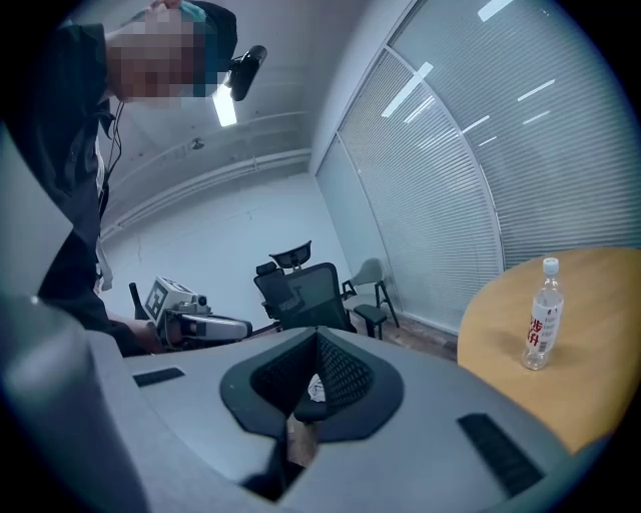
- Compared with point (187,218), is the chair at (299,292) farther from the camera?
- Nope.
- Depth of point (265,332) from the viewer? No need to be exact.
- 2.4 metres.
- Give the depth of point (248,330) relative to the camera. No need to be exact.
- 0.2 metres.
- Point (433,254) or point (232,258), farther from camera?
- Point (232,258).
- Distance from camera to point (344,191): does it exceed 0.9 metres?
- Yep.
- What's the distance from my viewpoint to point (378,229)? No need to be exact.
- 1.7 metres.
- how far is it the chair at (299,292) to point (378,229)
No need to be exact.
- 1.2 metres.
